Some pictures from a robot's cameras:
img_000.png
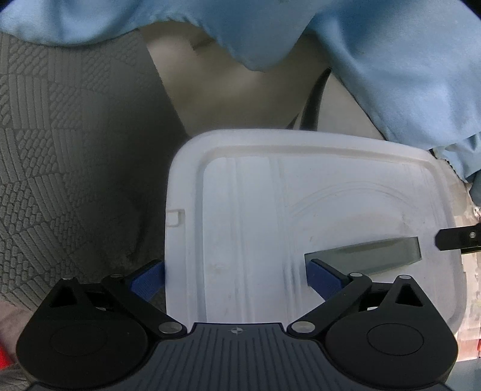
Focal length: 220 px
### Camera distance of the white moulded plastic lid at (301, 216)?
6 inches

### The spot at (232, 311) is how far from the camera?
5 inches

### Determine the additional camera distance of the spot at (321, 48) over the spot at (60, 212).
3 inches

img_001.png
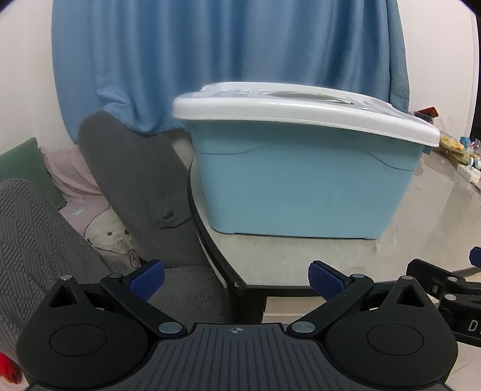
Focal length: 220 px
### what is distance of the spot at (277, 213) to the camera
11 inches

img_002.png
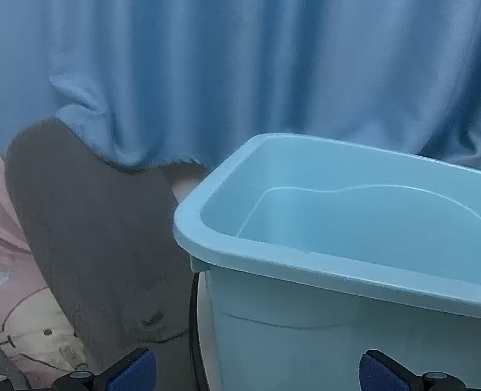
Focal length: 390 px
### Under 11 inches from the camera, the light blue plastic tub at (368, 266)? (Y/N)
Y

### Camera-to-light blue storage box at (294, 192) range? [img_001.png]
10 inches

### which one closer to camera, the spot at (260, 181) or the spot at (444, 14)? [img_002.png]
the spot at (260, 181)

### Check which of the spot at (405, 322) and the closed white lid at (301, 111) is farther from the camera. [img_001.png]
the closed white lid at (301, 111)

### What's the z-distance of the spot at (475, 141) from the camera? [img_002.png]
28 inches

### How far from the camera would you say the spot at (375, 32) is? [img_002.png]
27 inches

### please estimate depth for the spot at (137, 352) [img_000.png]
2 inches

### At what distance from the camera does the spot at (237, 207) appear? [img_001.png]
11 inches

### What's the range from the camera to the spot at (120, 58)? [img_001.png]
25 inches

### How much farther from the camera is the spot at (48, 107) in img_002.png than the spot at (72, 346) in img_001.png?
31 inches

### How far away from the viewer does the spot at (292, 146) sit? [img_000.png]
6 inches

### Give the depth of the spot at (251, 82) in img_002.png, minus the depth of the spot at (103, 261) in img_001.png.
8 inches

